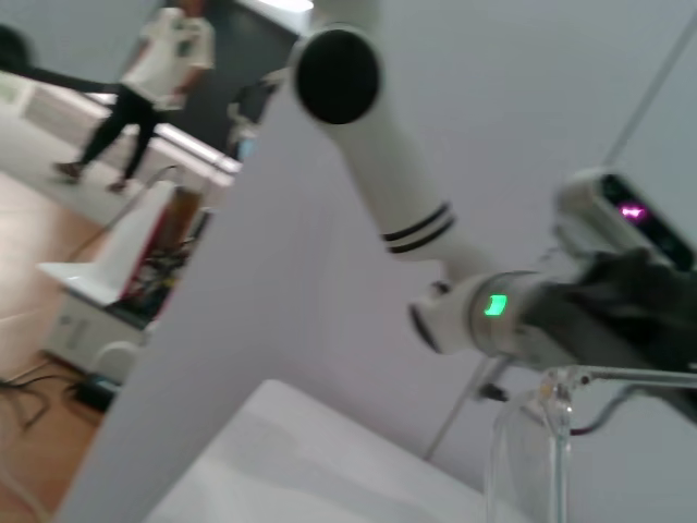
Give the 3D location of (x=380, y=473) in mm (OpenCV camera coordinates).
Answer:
(26, 219, 691)

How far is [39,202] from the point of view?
3166mm

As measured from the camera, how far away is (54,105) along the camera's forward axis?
4.13 metres

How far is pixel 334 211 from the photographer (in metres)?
0.81

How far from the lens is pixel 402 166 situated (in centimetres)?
45.8

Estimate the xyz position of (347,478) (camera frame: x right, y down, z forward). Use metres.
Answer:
(-0.008, 0.207, 0.639)

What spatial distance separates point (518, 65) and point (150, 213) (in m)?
1.43

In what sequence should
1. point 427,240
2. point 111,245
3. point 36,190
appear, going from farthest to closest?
1. point 36,190
2. point 111,245
3. point 427,240

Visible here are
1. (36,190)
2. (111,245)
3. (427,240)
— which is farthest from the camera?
(36,190)

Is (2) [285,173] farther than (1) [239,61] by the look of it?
No

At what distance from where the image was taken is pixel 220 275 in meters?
0.83

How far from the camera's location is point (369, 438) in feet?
2.53

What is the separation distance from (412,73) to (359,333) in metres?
0.32

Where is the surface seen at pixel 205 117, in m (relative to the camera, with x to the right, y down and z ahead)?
(-0.872, -0.852, 3.840)

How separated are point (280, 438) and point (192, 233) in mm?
1558

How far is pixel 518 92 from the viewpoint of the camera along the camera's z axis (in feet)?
2.53

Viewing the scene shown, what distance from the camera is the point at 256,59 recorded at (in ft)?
12.42

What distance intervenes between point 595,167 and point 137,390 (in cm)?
62.9

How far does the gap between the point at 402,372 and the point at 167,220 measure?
1.37 m

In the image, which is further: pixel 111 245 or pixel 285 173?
pixel 111 245

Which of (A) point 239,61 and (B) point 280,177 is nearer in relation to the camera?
(B) point 280,177

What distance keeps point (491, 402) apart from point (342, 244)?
10.37 inches

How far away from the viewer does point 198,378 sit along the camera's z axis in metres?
0.85
